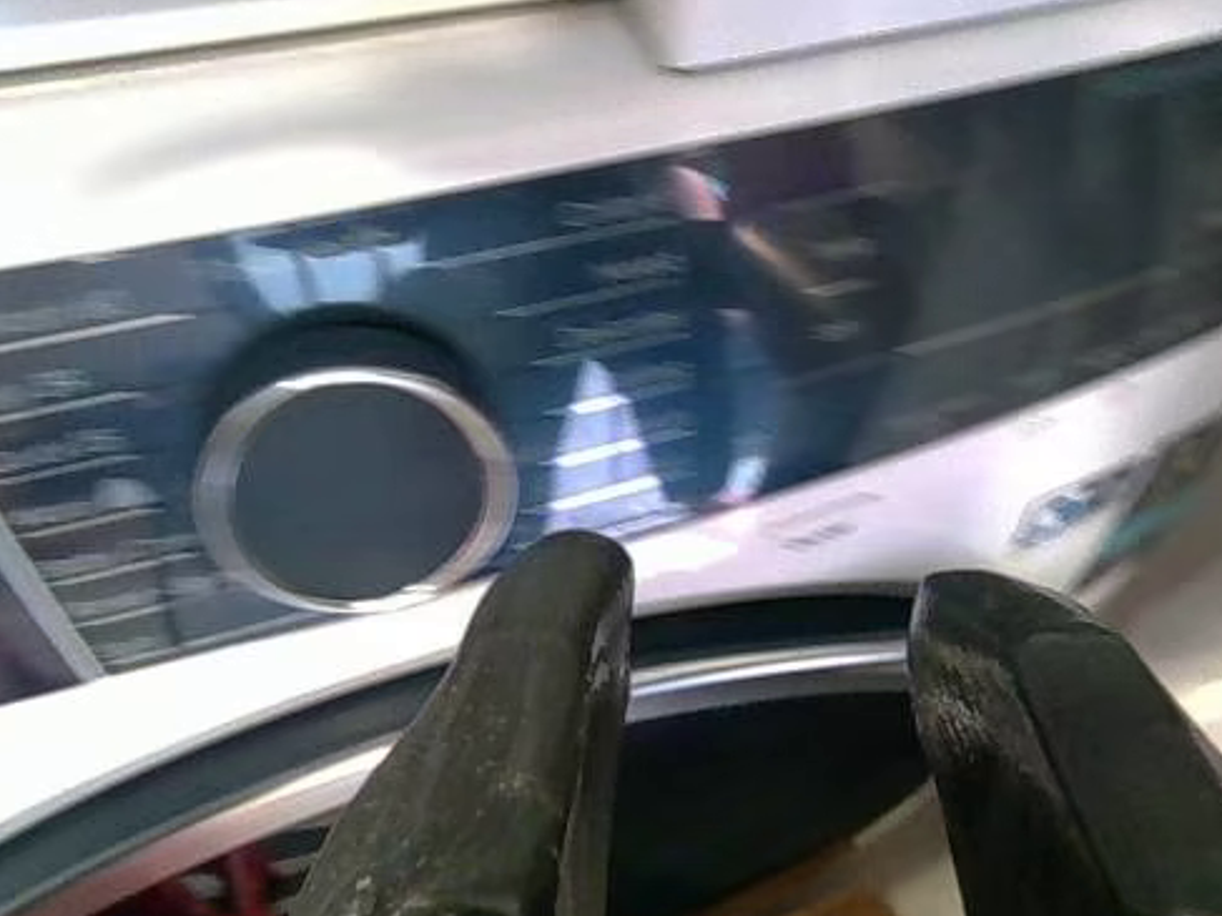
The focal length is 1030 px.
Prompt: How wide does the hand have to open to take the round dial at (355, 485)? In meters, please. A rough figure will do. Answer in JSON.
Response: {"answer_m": 0.06}

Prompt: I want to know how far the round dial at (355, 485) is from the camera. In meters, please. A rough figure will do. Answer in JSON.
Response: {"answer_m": 0.18}

